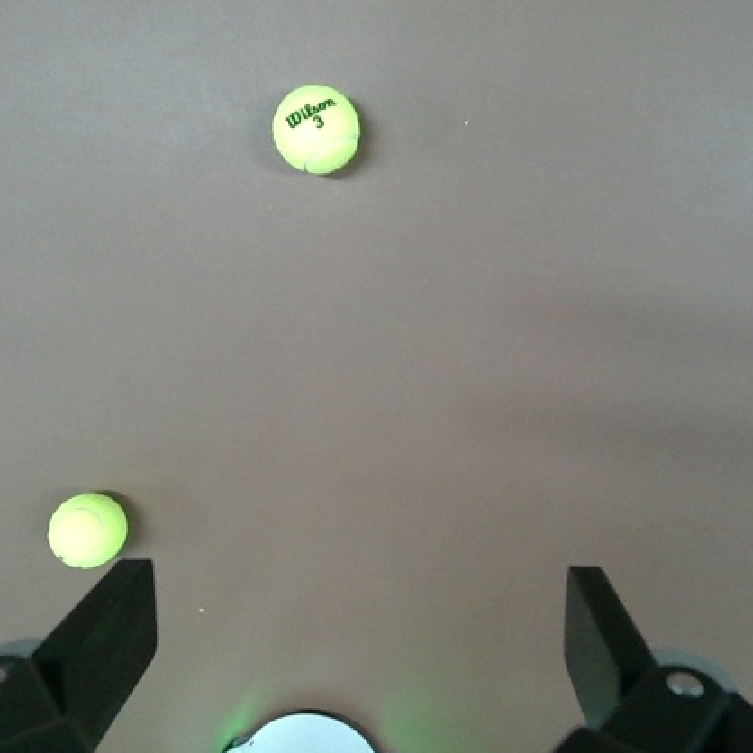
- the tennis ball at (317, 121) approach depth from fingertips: 392 mm
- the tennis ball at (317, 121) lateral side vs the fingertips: Left
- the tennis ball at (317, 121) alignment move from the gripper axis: Left 58 mm / up 198 mm
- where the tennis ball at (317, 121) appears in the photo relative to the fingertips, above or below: Above
